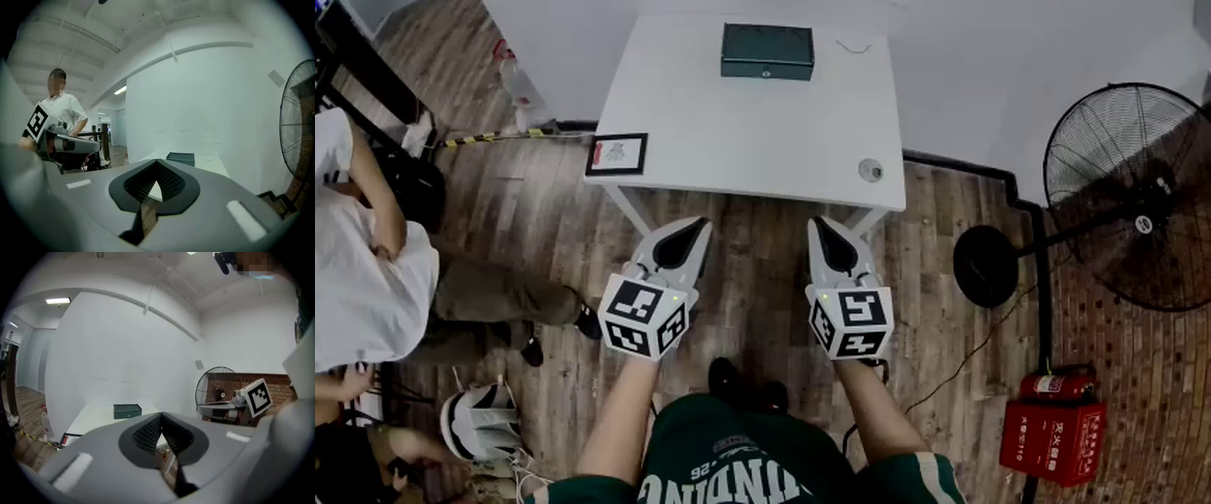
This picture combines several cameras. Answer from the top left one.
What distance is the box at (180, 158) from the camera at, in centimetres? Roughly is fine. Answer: 59 centimetres or so.
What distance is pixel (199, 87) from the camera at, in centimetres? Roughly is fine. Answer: 70 centimetres or so.
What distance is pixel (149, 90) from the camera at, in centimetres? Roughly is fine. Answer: 101 centimetres or so.
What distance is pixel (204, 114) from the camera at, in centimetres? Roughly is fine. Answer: 69 centimetres or so.
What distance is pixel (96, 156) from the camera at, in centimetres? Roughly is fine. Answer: 139 centimetres or so.
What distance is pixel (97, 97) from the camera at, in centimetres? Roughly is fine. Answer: 200 centimetres or so.
